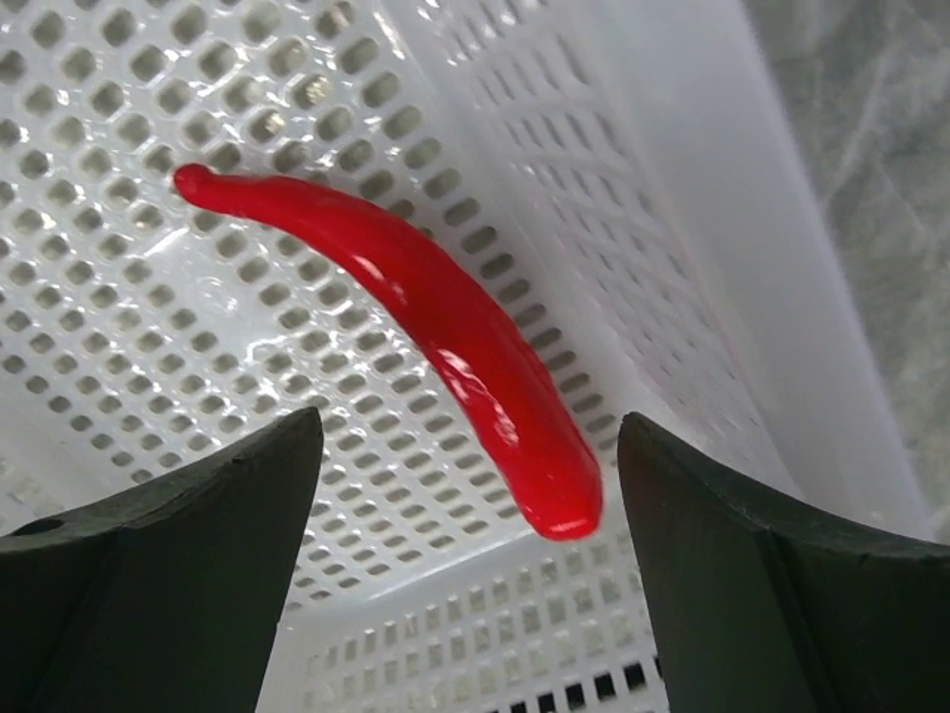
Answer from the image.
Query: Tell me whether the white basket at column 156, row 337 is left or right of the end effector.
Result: Relative to the end effector, the white basket at column 156, row 337 falls on the left.
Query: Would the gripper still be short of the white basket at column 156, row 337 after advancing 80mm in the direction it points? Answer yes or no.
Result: No.
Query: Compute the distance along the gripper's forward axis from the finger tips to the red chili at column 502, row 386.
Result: Projected onto the approach axis, the distance from the fingertips to the red chili at column 502, row 386 comes to 1.4cm.
